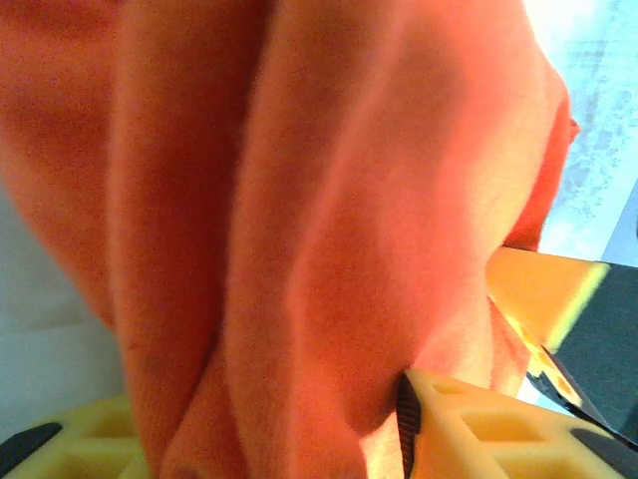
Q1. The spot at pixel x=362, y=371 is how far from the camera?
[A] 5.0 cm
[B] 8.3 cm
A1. B

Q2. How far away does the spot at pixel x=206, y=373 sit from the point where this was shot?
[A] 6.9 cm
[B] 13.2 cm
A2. A

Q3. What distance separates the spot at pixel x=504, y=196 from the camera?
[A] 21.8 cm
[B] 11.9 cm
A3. B

